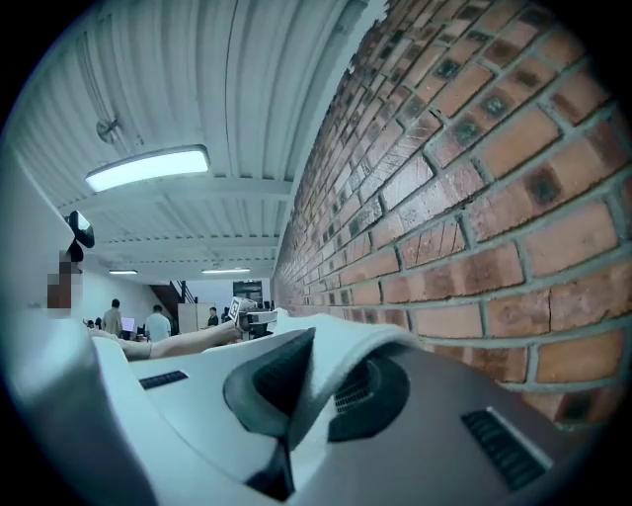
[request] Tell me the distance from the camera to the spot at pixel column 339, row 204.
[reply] approximately 18.7 inches
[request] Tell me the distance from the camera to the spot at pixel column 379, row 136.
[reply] approximately 10.9 inches
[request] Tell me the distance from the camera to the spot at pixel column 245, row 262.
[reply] approximately 149.3 inches
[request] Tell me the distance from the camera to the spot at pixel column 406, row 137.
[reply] approximately 8.4 inches
